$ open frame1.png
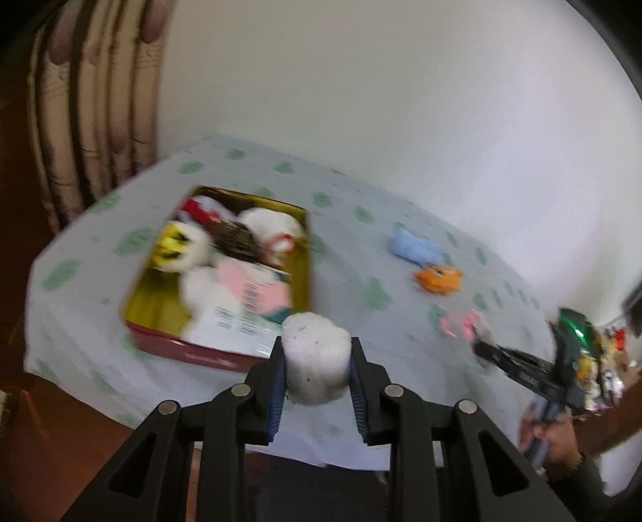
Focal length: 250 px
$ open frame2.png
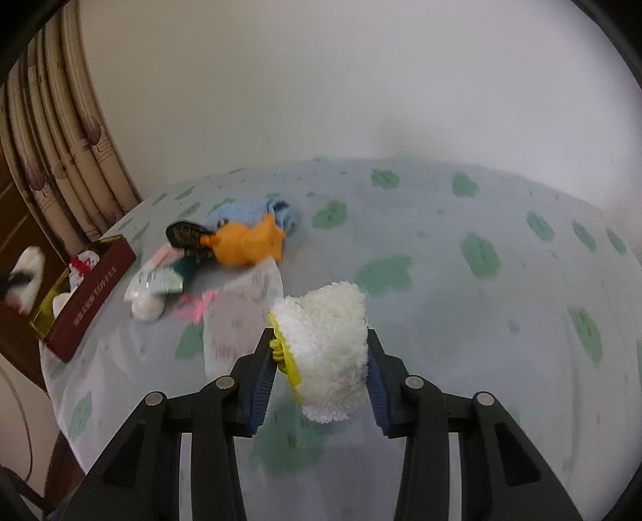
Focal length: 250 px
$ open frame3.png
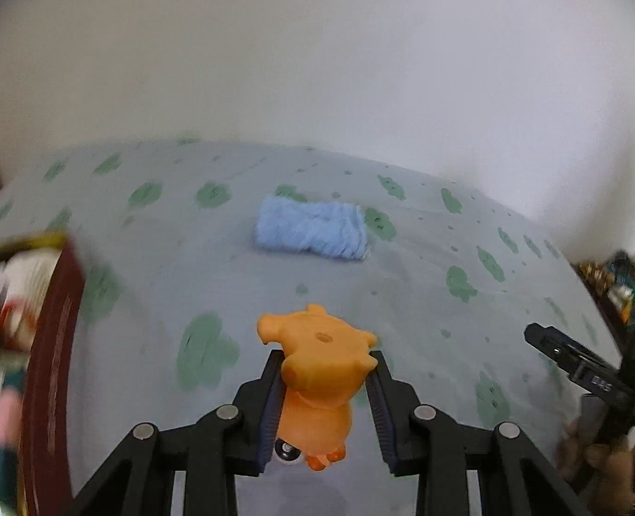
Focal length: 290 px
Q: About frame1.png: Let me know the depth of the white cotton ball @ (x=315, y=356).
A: Approx. 10.1 centimetres
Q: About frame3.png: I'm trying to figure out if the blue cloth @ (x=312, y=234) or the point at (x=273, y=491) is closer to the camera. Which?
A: The point at (x=273, y=491)
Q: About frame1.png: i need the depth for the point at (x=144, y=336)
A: Approx. 16.9 centimetres
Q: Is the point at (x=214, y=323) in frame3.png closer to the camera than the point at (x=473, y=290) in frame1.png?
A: Yes
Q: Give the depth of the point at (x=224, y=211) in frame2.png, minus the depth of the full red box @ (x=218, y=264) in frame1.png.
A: 7.7 centimetres
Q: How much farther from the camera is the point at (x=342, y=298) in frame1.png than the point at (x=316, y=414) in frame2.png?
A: 22.8 centimetres
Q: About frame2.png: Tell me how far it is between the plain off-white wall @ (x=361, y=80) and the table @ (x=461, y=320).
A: Approx. 39.7 centimetres
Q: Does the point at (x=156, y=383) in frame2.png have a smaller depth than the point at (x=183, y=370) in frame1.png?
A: Yes
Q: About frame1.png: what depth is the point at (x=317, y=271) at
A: Approx. 35.3 centimetres
